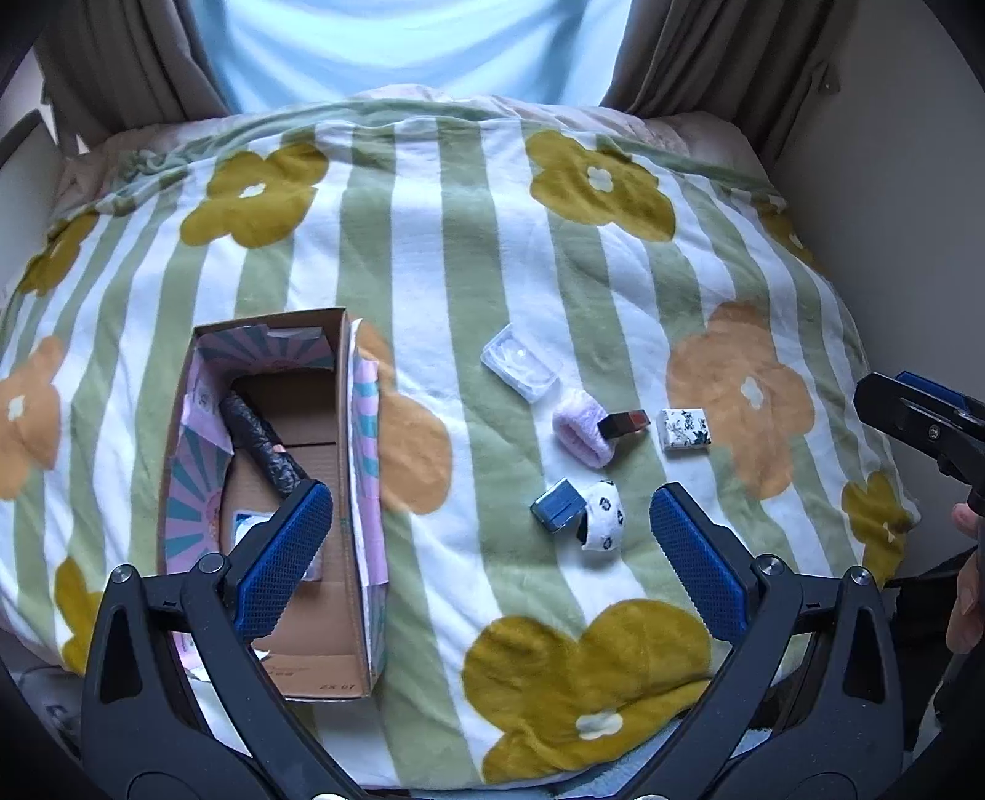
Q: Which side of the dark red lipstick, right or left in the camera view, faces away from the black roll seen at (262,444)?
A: Right.
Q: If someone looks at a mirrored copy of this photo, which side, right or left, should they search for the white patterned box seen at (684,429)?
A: Left.
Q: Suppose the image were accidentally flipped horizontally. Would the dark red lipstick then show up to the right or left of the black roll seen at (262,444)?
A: Left.
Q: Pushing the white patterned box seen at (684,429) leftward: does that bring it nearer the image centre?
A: Yes.
